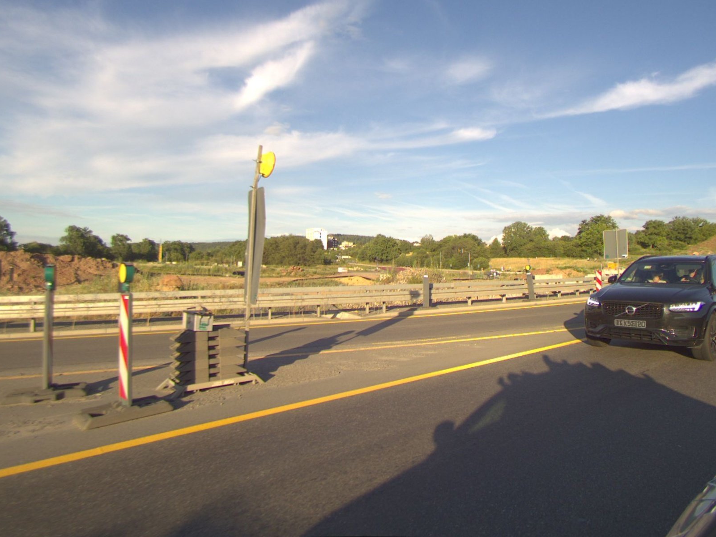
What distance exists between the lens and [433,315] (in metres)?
13.7

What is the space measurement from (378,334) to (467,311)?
5.80m

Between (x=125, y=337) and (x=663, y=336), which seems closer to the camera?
(x=663, y=336)

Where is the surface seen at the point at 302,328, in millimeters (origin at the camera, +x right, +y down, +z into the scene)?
(-1374, 1445, 11140)

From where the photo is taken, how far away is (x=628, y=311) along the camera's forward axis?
24.6ft

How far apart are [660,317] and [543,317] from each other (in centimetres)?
590

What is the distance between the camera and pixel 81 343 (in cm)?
939

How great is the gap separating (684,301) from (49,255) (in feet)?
247

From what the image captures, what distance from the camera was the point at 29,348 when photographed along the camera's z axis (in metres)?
8.93

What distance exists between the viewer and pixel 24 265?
5690 centimetres

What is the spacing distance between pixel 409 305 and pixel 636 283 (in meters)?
9.50

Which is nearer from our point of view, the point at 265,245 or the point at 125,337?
the point at 265,245

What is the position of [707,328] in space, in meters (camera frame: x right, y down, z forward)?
(5.48, 0.90, 6.89)

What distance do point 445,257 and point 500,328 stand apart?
1346cm

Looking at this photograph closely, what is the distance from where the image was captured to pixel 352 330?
1083 centimetres

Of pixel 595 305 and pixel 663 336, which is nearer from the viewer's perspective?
pixel 663 336

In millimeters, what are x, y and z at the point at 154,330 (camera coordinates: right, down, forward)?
(-5069, 1499, 11202)

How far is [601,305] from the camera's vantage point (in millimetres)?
7993

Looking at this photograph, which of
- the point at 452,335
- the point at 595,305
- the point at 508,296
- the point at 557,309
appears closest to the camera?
the point at 595,305

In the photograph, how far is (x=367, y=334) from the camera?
32.6 ft

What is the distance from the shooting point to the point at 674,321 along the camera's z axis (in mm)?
7023

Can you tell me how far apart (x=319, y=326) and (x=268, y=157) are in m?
6.26

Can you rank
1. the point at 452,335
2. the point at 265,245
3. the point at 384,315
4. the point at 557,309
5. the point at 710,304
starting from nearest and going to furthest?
the point at 265,245 < the point at 710,304 < the point at 452,335 < the point at 384,315 < the point at 557,309
